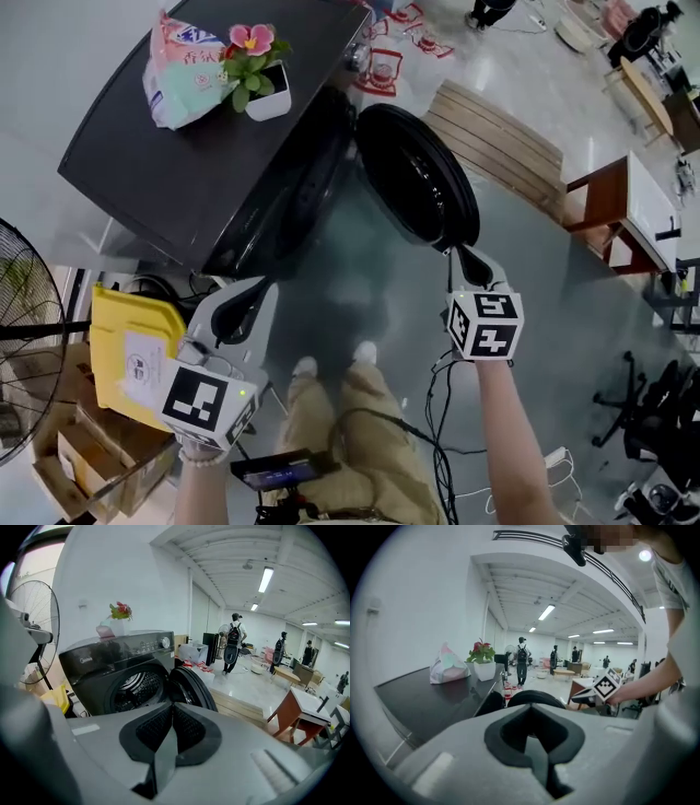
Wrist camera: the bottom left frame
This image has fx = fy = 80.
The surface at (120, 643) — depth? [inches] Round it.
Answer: Around 12 in.
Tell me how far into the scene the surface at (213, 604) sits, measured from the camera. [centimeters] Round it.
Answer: Close to 318 cm.
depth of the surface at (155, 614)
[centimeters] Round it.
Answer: The camera is 119 cm from the surface at (155, 614).
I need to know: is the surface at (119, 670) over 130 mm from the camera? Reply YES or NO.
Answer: YES
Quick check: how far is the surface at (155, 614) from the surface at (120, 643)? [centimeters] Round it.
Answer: Estimated: 114 cm.
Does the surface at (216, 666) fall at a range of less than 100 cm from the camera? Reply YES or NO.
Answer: NO
